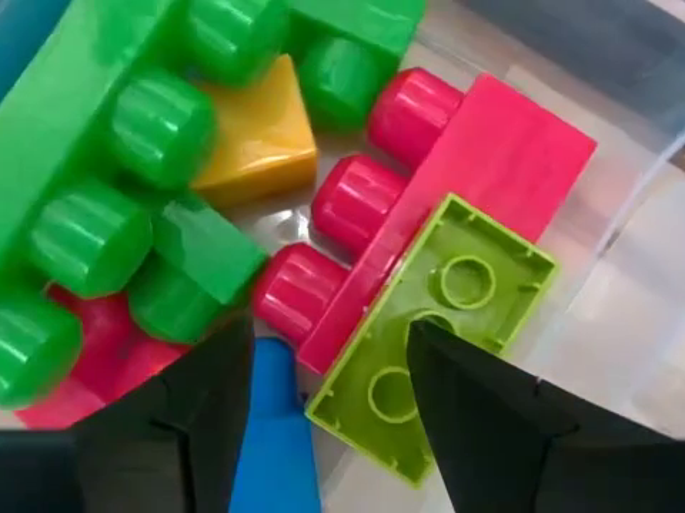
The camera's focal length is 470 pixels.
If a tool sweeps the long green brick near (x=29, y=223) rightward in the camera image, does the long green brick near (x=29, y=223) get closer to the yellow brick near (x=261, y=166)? yes
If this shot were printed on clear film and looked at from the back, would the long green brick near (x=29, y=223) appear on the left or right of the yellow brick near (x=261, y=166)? right
